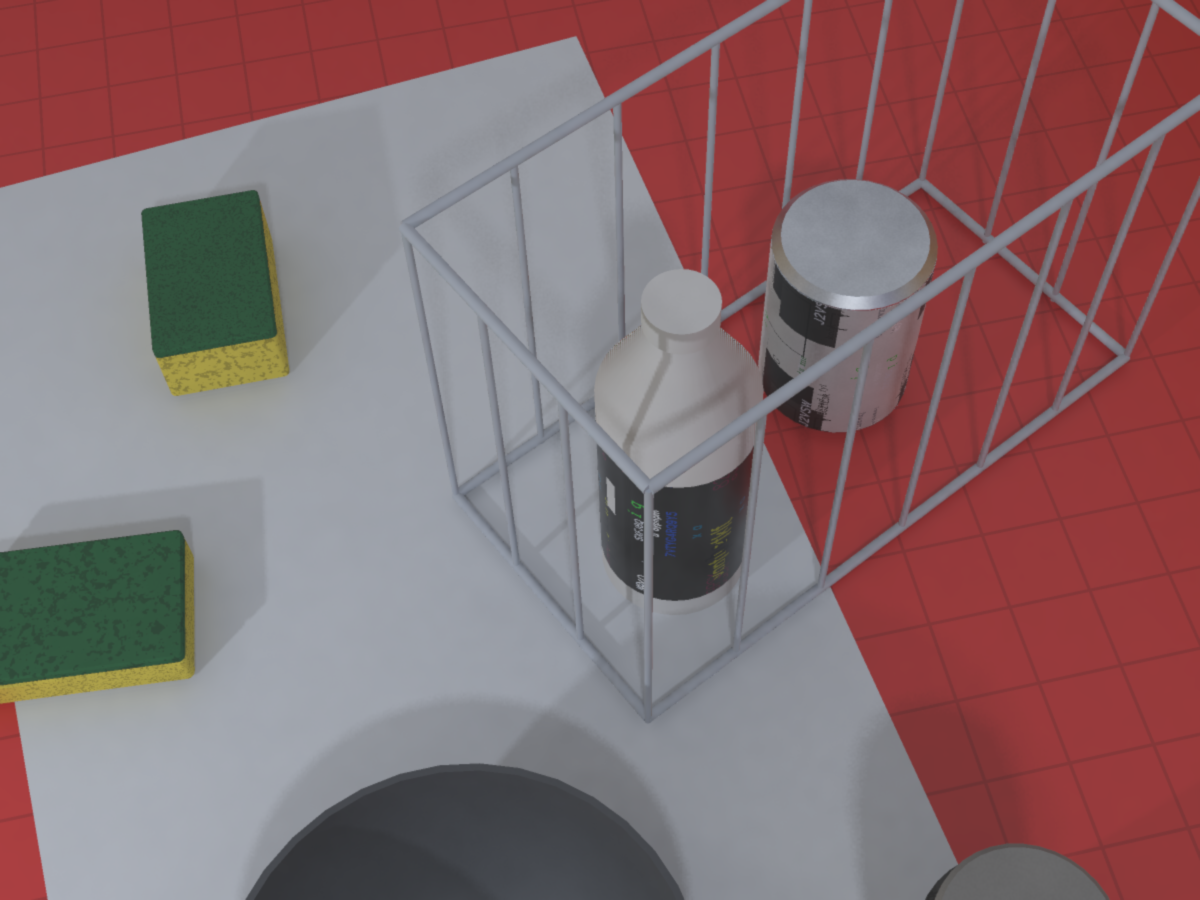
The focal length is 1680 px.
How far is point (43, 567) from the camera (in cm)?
76.5
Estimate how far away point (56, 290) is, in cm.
87.9
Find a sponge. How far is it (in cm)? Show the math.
Location: (213, 293)
Edges: (199, 199), (224, 386)
Size in the image = √((224 - 199)² + (386 - 199)²) = 189 px
True size ≈ 9.9 cm
Distance = focal length × true size / size in the image = 1680 × 9.9 / 189 = 88.0 cm
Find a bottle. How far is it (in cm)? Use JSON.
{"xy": [659, 423], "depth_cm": 64.8}
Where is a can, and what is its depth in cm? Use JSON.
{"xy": [839, 292], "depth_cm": 73.0}
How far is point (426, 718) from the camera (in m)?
0.749
